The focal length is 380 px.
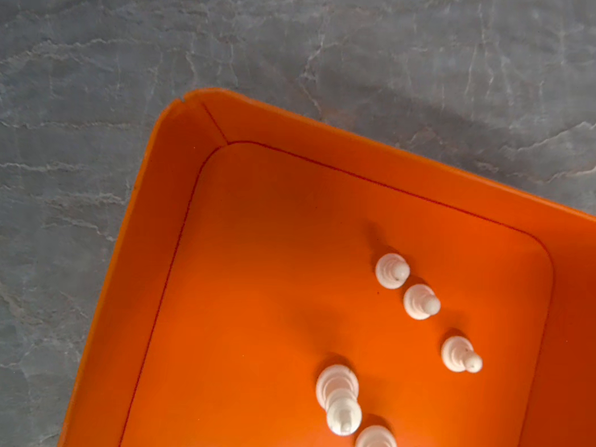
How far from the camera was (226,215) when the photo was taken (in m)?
0.185

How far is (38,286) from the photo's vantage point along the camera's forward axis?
0.615ft

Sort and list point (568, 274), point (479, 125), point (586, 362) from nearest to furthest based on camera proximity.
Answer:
point (586, 362), point (568, 274), point (479, 125)

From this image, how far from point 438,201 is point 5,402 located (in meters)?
0.208

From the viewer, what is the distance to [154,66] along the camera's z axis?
7.76 inches

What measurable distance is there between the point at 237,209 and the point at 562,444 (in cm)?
17.2

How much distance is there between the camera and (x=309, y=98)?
0.635 feet

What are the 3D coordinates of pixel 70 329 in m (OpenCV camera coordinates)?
(-0.097, 0.045, 0.185)

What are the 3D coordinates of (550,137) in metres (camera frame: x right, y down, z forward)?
(0.135, -0.043, 0.188)

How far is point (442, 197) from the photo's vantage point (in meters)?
0.170

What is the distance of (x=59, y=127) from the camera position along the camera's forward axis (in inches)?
7.68

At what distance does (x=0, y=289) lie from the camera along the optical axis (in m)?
0.188

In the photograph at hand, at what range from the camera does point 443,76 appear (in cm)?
19.3

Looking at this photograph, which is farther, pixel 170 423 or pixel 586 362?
pixel 170 423

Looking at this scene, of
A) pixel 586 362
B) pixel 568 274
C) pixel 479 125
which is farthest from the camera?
pixel 479 125

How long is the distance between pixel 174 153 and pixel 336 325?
0.096 m

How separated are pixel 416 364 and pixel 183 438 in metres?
0.110

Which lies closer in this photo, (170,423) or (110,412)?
(110,412)

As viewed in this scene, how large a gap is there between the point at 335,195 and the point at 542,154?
11.3 centimetres

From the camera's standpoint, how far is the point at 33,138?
19.5 centimetres

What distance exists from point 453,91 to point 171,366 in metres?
0.184

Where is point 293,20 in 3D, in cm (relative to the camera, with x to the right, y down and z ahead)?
(0.0, -9.2, 19.8)

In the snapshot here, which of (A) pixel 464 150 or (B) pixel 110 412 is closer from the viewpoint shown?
(B) pixel 110 412
